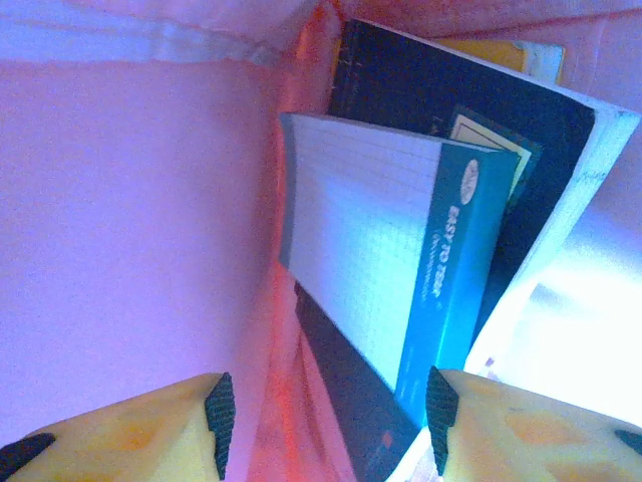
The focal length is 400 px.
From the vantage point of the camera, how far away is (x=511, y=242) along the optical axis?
110 millimetres

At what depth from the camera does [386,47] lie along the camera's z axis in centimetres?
16.1

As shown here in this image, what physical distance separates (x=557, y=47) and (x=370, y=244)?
8.6 cm

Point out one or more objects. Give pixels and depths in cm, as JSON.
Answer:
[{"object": "teal-spined gridded notepad", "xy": [371, 261], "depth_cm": 15.4}]

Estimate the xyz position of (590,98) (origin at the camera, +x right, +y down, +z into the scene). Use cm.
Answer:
(6.4, -3.5, 9.4)

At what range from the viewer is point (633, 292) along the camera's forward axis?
123 mm

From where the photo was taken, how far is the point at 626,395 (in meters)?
0.131

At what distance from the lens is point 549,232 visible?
0.334 ft

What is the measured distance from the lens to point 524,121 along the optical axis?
0.342 ft

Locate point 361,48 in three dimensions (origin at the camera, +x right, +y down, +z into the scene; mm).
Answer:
(19, -89, 179)

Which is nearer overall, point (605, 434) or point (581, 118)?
point (605, 434)

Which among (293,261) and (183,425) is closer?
(183,425)

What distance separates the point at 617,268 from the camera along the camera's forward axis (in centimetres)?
12.6

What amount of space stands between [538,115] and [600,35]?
0.035 metres

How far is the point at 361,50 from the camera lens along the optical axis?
7.06 inches

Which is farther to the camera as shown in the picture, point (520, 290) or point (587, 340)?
point (587, 340)

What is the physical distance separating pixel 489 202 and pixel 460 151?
16mm

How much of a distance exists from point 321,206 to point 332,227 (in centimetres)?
1.4
